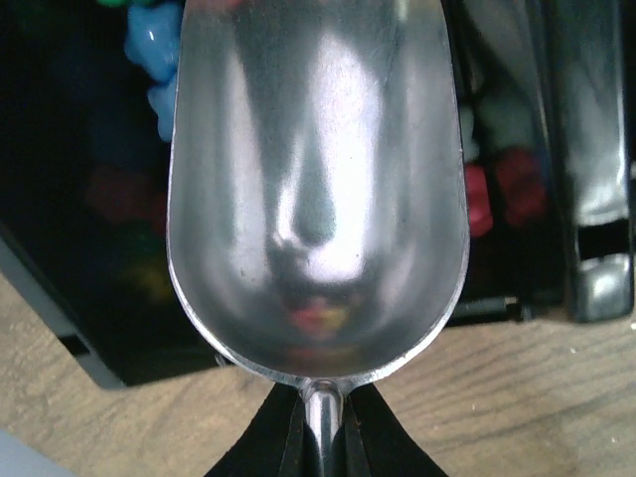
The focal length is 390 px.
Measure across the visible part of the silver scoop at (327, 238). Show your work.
Physical size ≈ 5.9 cm
Endpoints: (168, 238), (468, 238)
Size in the image = 468 − 168 = 300 px
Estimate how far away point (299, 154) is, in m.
0.093
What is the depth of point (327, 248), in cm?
9.2
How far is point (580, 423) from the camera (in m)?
0.186
